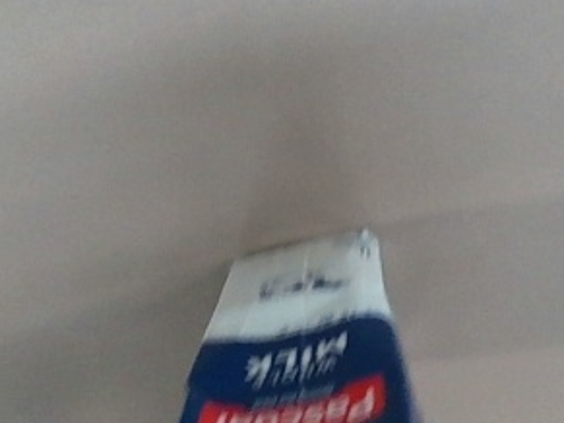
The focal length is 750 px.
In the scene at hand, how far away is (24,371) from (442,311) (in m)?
0.23

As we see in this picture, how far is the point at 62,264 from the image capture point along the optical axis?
395mm

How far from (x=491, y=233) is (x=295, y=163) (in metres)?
0.10

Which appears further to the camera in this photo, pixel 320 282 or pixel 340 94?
pixel 340 94

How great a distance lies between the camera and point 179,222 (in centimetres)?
38.3

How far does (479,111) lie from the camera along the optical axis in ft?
1.16

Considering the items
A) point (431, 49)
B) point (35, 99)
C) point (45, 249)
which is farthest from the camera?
point (45, 249)

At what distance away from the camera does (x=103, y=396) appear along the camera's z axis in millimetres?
418

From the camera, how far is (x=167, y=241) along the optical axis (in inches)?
15.21

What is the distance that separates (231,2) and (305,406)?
198mm

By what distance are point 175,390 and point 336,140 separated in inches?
6.55

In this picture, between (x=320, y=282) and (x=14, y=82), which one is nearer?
(x=320, y=282)

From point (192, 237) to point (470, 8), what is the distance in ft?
0.56

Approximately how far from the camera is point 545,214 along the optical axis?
14.38 inches

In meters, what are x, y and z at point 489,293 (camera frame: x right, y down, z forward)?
(0.107, 0.043, 0.381)

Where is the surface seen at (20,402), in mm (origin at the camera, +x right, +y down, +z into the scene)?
(-150, 109, 424)

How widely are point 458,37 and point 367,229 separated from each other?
0.10 meters

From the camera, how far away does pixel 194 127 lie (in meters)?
0.37

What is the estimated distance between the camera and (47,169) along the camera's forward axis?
1.245 ft

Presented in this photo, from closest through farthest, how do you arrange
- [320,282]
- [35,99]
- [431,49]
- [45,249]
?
1. [320,282]
2. [431,49]
3. [35,99]
4. [45,249]

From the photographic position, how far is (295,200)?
37.4 cm

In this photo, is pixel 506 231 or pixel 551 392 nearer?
pixel 506 231

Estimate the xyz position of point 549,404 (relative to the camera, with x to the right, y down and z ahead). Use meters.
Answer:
(0.147, 0.106, 0.398)
